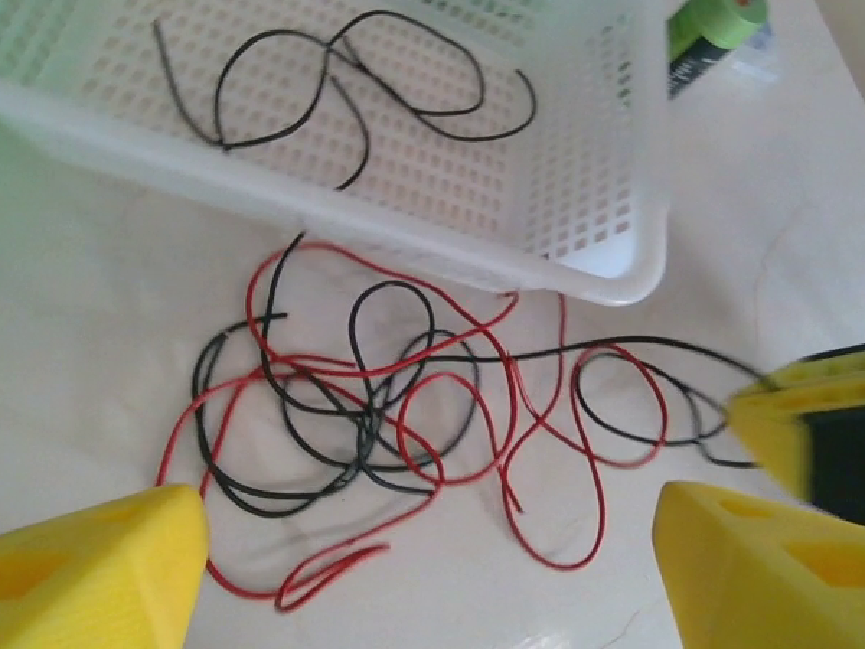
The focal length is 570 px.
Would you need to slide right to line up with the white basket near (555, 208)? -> Yes.
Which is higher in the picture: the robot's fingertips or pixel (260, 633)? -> The robot's fingertips are higher in the picture.
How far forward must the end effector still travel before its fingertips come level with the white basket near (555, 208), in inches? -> Roughly 10.6 in ahead of the tips.
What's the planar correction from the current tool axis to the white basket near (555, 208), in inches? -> Shift 3.1 in to the right and 1.1 in down.
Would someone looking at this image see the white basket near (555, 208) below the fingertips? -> No.
